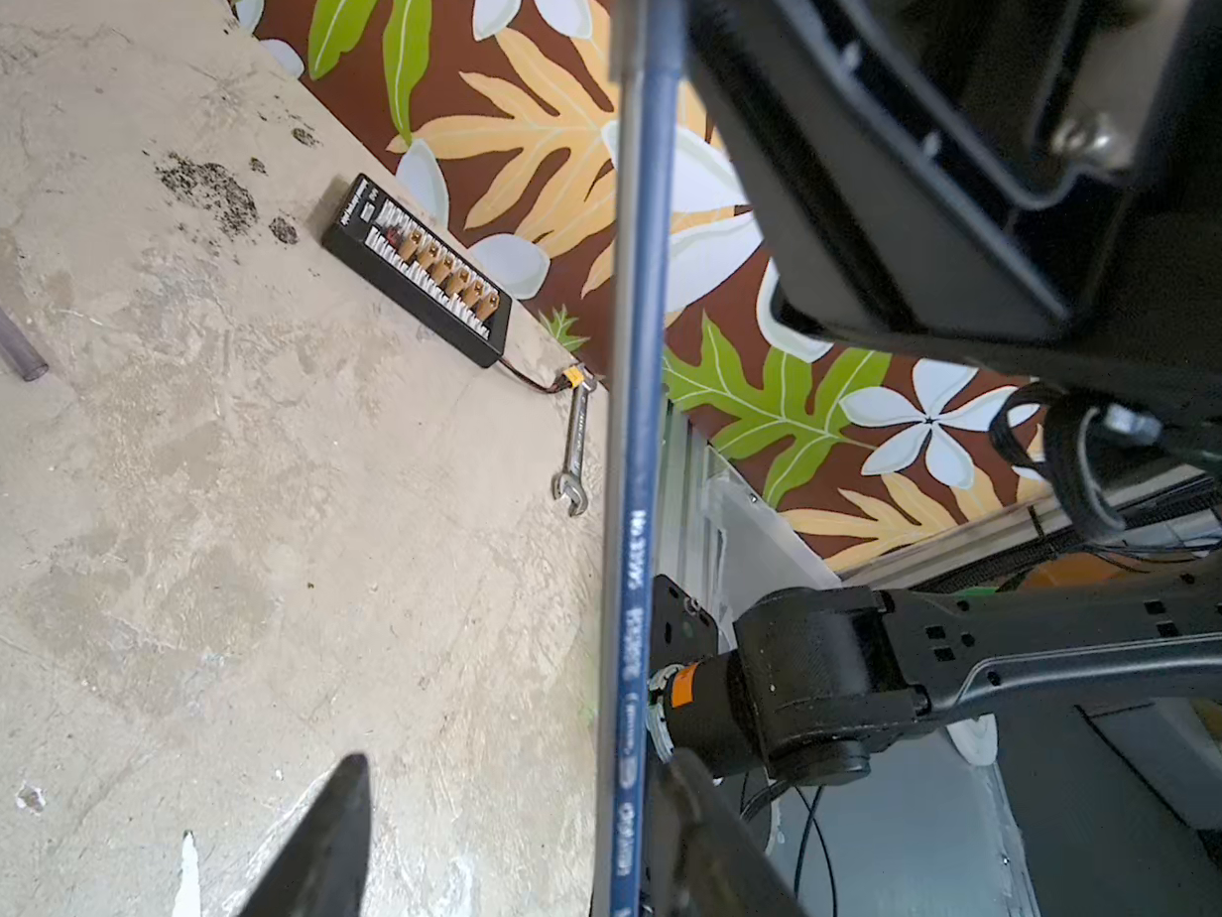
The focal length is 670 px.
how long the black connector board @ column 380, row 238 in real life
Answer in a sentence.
I'd guess 0.137 m.
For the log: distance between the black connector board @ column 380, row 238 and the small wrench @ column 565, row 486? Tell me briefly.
~0.207 m
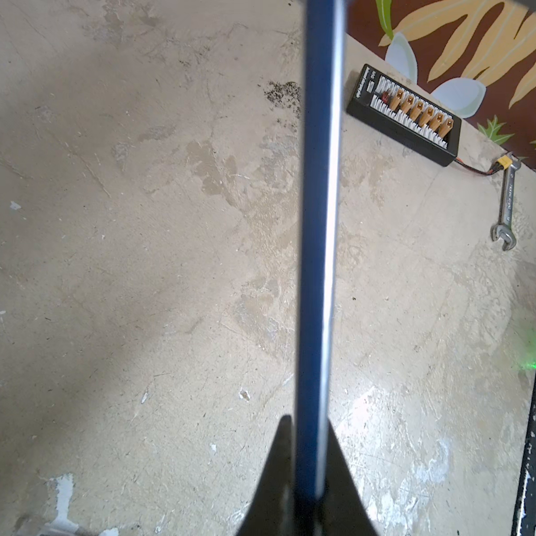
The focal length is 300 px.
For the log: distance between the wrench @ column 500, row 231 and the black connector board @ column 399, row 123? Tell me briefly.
~0.172 m
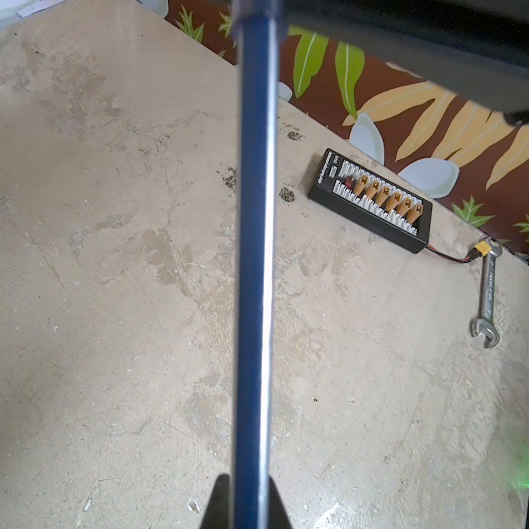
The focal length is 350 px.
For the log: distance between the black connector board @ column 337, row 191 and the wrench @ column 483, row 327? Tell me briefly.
~0.209 m
